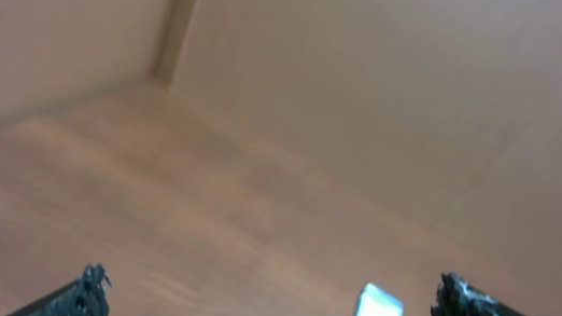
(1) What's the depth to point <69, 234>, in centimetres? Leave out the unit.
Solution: 47.5
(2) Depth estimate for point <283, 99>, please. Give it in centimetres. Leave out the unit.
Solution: 91.2
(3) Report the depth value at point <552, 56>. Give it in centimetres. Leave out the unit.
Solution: 71.7
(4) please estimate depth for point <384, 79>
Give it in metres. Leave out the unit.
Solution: 0.824
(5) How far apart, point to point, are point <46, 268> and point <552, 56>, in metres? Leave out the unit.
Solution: 0.956
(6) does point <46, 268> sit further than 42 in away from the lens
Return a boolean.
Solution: False
